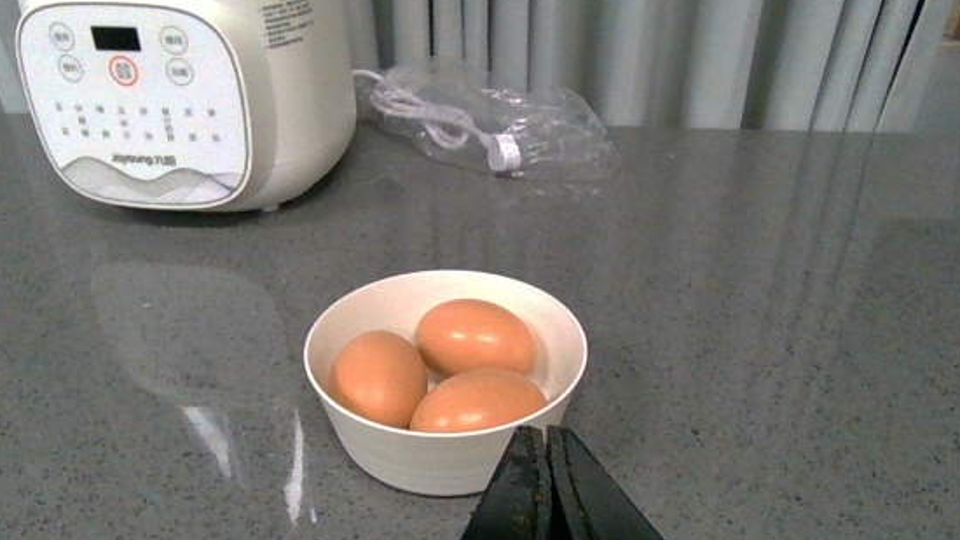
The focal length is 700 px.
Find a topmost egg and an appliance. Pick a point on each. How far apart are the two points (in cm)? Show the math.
Topmost egg: at (465, 334), depth ≈ 31.7 cm
Appliance: at (182, 37), depth ≈ 41.5 cm
Difference in the image plane ≈ 24.2 cm
Depth difference = 41.5 − 31.7 = 9.8 cm
Straight-line distance = √(difference in the image plane² + depth difference²) = √(24.2² + 9.8²) = 26.1 cm
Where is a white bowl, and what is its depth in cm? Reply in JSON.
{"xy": [423, 463], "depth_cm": 26.0}
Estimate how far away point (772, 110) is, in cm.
70.9
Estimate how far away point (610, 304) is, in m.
0.41
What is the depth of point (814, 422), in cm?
32.2
